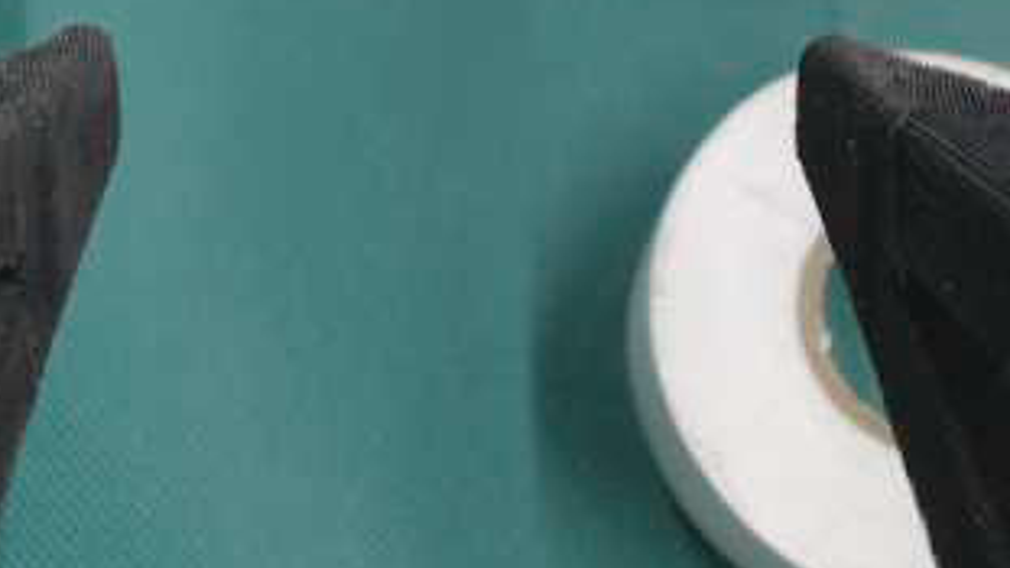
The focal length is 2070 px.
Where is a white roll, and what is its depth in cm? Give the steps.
Pixel: (777, 462)
Endpoints: (641, 421), (837, 364)
Size in the image = sqrt((837 - 641)^2 + (421 - 364)^2) = 204 px
True size: about 2.6 cm
Depth = focal length * true size / size in the image = 2070 * 2.6 / 204 = 26.4 cm
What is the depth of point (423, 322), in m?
0.28
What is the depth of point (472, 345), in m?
0.28
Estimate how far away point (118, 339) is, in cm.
28.0
